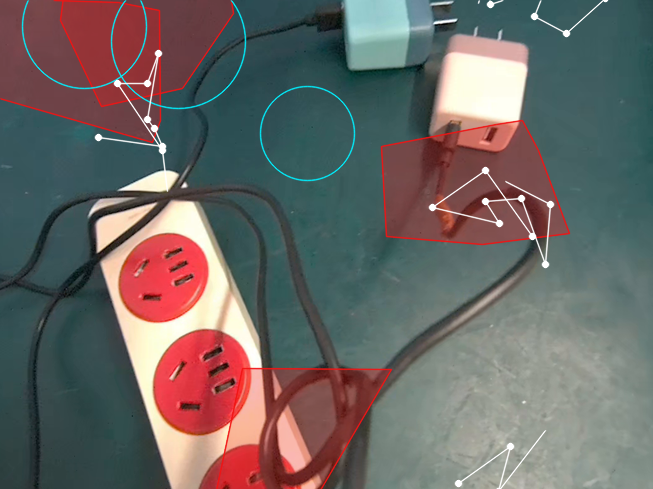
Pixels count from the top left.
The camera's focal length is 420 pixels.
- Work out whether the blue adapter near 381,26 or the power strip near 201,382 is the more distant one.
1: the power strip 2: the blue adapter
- 2
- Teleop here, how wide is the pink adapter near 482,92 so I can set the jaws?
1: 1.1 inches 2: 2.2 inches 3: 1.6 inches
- 3
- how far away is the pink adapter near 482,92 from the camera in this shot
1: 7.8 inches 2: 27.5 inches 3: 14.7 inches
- 1
